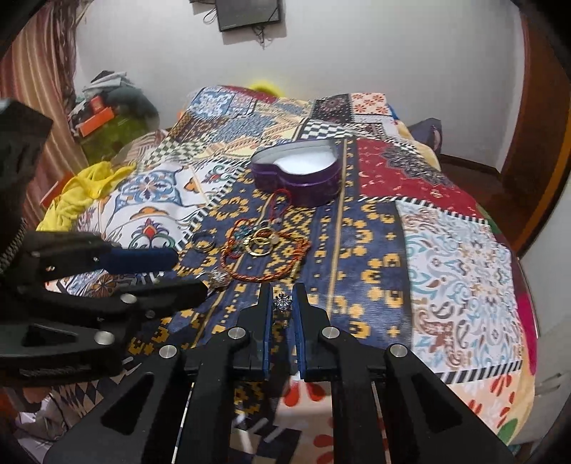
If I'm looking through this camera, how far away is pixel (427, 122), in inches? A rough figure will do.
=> 41 inches
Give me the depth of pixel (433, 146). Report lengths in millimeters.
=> 1047 millimeters
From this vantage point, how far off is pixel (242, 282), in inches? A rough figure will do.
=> 6 inches
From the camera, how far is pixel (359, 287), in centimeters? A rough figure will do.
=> 13 centimeters
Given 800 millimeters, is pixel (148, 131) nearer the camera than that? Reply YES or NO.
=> NO
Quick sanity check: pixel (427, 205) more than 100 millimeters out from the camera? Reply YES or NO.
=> YES
